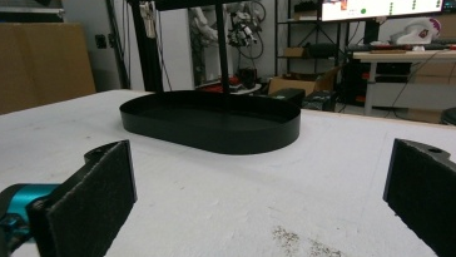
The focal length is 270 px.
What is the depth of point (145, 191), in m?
0.25
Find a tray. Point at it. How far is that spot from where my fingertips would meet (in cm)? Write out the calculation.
Where the fingertips would meet: at (251, 156), depth ≈ 11.2 cm
Tray: at (192, 127), depth ≈ 32.8 cm
Forward = object depth − fingertip depth = 32.8 − 11.2 = 21.6 cm
Right of the fingertips ≈ -5.4 cm
Down from the fingertips ≈ -2.2 cm
Distance = √(forward² + right² + down²) = √(21.6² + (-5.4)² + (-2.2)²) = 22.4 cm
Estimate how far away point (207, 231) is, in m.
0.20
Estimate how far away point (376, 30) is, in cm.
162.1
